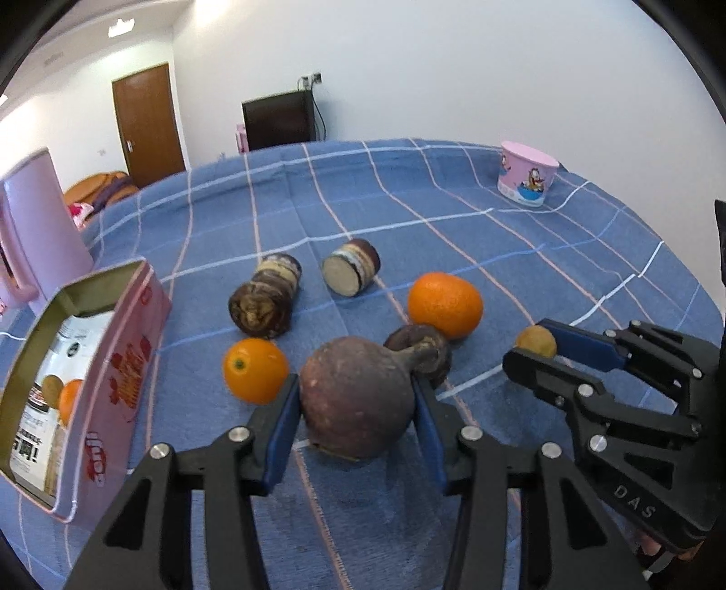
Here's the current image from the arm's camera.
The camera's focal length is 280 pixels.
In camera coordinates, point [359, 225] has a depth of 28.2 cm.
Of point [458, 185] and point [580, 295], the shallower in depth is point [580, 295].
Looking at point [494, 395] and point [522, 368], the camera sits closer to point [522, 368].
Relative to the camera, point [581, 199] sits at a depth of 32.5 cm.
Point [193, 206] has a depth from the camera of 31.5 cm.
Taking depth into account, point [580, 295] and point [581, 199] are 27.7 cm apart.
